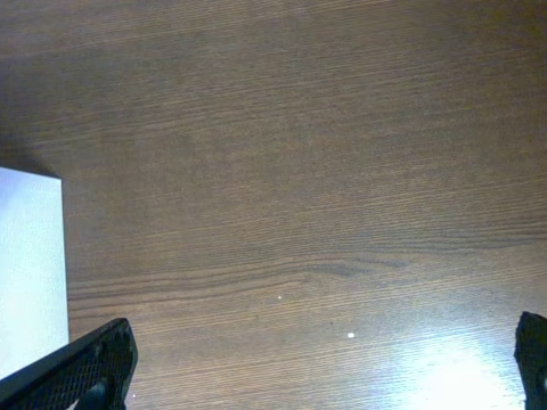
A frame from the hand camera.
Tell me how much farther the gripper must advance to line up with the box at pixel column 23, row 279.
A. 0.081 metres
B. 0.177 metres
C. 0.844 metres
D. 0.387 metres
B

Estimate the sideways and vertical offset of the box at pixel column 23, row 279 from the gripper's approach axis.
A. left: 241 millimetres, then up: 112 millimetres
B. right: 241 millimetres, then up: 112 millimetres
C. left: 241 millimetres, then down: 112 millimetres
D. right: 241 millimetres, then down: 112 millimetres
C

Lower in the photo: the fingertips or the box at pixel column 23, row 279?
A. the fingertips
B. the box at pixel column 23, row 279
A

